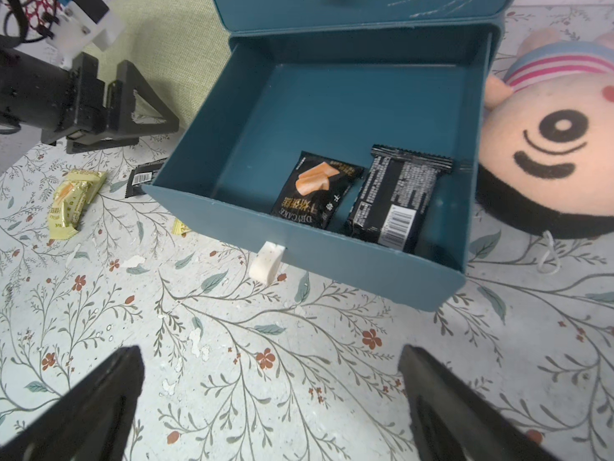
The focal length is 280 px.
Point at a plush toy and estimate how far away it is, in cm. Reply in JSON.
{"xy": [575, 175], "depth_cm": 17.6}
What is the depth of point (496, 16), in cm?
15.3
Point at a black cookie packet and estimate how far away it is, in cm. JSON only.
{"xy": [322, 177], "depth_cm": 20.3}
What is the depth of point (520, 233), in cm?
23.7
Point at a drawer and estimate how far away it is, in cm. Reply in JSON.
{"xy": [336, 92], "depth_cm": 26.2}
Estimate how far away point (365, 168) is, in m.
0.216
